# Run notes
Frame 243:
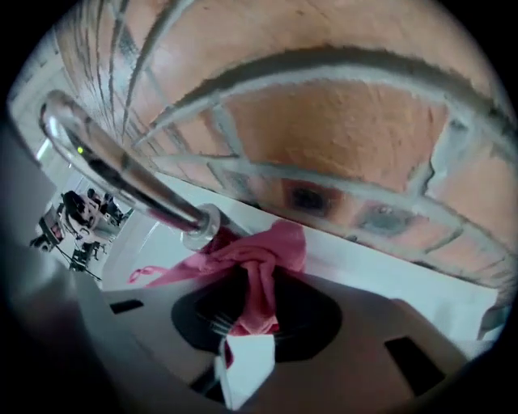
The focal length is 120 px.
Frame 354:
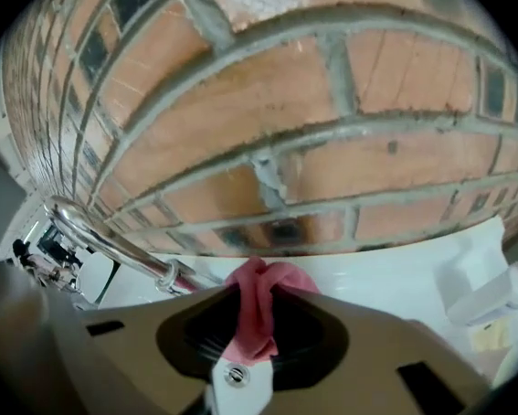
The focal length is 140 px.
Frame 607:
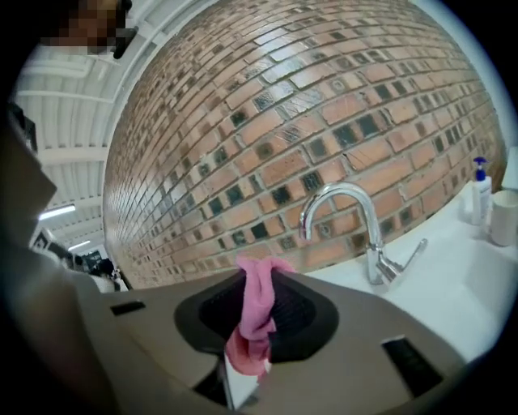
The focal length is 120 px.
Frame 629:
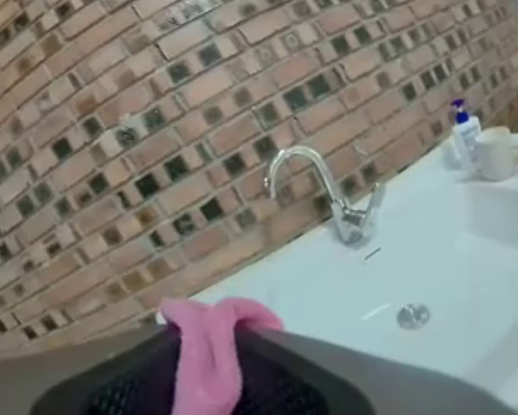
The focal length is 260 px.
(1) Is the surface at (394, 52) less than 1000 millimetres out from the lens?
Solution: yes
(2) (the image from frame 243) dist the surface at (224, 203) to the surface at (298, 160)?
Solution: 156 millimetres or so.
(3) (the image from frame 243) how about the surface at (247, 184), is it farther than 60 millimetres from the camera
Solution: yes
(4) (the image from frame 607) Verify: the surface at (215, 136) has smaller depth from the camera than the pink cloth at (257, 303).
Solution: no
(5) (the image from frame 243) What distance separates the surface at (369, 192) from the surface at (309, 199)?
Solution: The distance is about 47 millimetres.
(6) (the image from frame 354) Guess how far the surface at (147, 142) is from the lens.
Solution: Approximately 91 millimetres.
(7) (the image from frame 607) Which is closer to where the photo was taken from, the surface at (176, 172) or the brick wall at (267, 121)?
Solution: Should be the brick wall at (267, 121).
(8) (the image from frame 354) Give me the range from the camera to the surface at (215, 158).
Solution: 97 millimetres from the camera.
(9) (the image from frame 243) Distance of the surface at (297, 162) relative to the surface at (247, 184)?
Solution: Somewhere around 70 millimetres.
